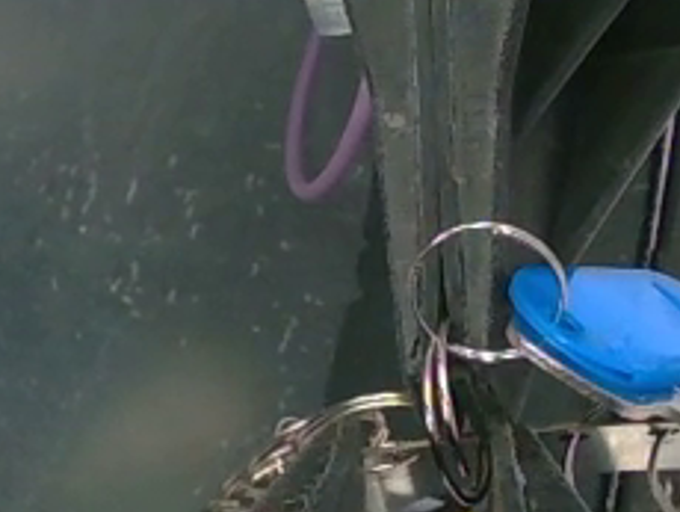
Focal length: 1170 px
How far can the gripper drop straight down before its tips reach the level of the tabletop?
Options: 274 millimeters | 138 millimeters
274 millimeters
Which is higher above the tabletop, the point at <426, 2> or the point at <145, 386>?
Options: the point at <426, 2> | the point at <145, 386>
the point at <426, 2>
